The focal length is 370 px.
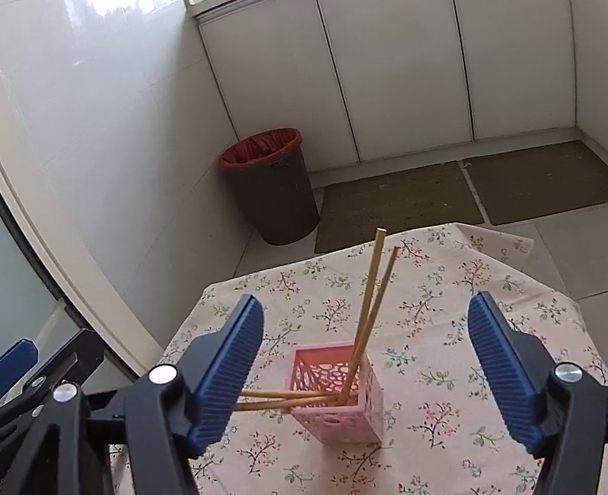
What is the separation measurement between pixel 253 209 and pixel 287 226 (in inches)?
4.62

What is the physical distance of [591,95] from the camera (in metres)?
0.825

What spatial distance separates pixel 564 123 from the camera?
3.312ft

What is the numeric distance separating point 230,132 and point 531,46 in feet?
3.466

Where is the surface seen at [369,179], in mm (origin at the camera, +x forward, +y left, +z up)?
(1304, -235, 246)

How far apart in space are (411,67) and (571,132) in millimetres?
662

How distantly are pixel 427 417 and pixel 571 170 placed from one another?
104.3cm

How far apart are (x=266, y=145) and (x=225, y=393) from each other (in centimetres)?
115.2

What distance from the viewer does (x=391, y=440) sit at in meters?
0.351

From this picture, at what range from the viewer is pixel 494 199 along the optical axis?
0.996 meters

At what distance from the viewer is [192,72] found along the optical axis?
1.003 meters

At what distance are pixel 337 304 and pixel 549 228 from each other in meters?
0.683

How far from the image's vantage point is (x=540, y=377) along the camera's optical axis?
7.3 centimetres

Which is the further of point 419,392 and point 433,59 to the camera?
point 433,59

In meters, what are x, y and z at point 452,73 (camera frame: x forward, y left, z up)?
(0.990, -0.452, 0.544)

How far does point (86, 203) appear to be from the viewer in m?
0.616

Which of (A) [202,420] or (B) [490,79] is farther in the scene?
(B) [490,79]

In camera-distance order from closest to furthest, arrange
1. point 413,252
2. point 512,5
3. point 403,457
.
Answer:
point 403,457, point 413,252, point 512,5

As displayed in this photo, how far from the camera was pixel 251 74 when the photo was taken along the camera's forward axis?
1105mm

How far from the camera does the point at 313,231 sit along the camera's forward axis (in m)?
1.172

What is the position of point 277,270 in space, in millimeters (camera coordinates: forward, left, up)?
(624, 45, -38)

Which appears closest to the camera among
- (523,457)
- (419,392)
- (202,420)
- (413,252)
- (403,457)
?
(202,420)

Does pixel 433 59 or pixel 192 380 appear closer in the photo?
pixel 192 380
